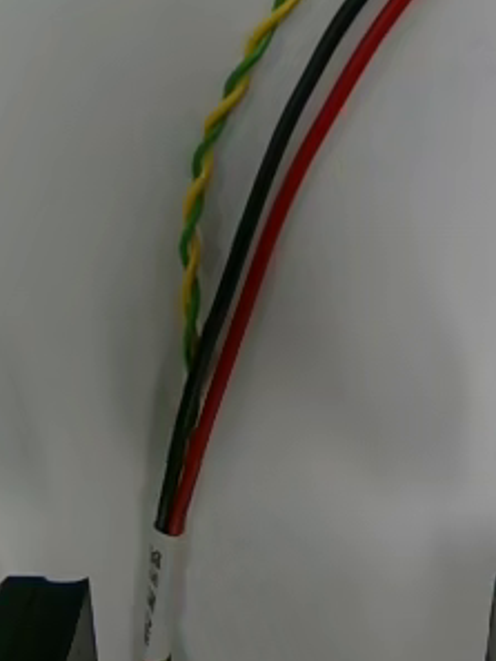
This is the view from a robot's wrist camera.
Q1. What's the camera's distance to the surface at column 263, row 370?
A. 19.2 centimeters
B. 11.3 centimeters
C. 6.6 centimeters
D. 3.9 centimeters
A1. B

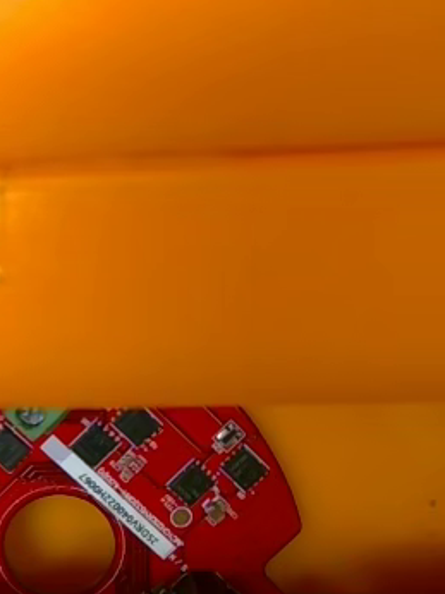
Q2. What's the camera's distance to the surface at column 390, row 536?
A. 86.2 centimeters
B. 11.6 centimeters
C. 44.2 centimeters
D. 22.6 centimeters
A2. B

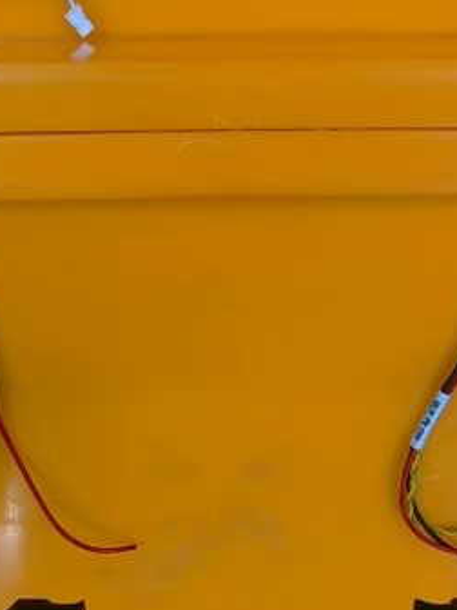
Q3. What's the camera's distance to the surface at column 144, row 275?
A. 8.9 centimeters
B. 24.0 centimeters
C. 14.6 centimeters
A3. B

